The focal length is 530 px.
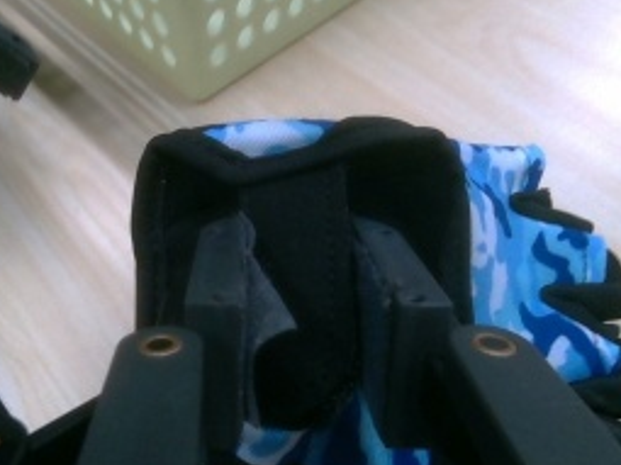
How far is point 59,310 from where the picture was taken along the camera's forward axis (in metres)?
0.174

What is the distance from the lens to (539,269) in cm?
11.3

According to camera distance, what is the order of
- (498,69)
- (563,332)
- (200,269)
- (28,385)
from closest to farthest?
(200,269), (563,332), (28,385), (498,69)

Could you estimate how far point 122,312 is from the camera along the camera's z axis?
0.175 meters

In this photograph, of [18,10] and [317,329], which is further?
[18,10]

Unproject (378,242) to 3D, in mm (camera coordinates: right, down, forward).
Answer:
(11, 2, 90)

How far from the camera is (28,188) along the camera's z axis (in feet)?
0.649

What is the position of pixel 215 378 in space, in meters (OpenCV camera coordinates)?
(-0.013, 0.020, 0.071)

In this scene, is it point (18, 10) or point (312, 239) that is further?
point (18, 10)

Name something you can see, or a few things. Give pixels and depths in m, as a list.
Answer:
- fingerless glove (519, 251): 0.113 m

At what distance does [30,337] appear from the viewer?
16.8 centimetres

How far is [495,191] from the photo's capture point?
0.389 ft

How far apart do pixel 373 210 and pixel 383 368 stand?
3.2cm

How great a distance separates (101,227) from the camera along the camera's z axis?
0.191m

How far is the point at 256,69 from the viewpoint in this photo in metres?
0.238

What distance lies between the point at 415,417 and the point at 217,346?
0.030 meters

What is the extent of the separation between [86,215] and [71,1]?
0.408 feet

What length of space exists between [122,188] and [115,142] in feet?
0.081
